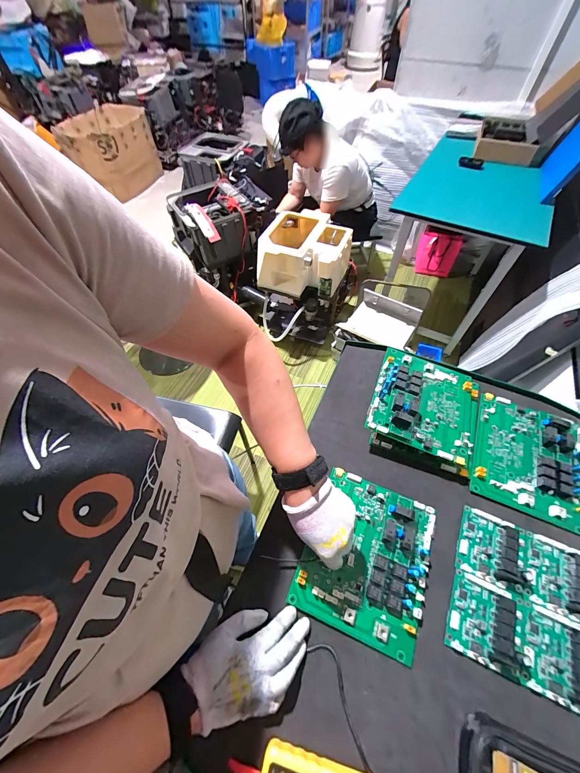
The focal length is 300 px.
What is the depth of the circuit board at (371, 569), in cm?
43.3
